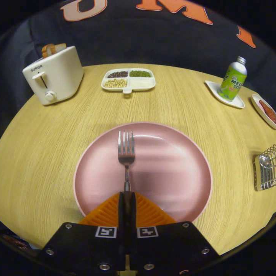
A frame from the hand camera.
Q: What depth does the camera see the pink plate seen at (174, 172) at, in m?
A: 0.194m
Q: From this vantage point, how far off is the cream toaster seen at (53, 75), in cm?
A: 22.3cm
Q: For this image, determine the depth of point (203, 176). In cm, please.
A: 17.8cm
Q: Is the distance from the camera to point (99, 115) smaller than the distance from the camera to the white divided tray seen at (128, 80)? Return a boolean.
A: true
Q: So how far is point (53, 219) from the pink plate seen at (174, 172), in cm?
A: 23.6cm
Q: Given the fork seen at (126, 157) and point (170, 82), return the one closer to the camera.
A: the fork seen at (126, 157)
